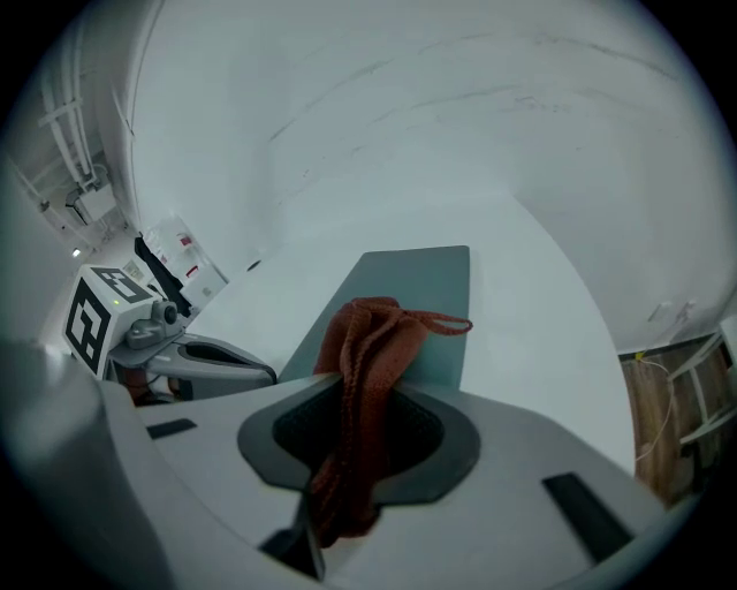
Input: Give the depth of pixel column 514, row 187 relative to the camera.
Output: 254 millimeters
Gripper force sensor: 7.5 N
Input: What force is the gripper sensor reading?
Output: 7.5 N
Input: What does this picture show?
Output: A gripper holds a reddish-brown fabric item with a cord over a white table, with a second gripper visible to the left.
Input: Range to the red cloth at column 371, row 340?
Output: 98 millimeters
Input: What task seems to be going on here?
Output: Handling a fabric item
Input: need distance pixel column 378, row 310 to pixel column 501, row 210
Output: 301 millimeters
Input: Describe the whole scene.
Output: A wide fisheye view looks past a grey and black gripper at a white table with a flat grey-green rectangle on it. A soft reddish-brown item with a braided cord sits in the gripper's opening, and another gripper with a black-and-white marker cube is on the left. Pale walls surround the table, and a patch of wood-look floor shows at the right.
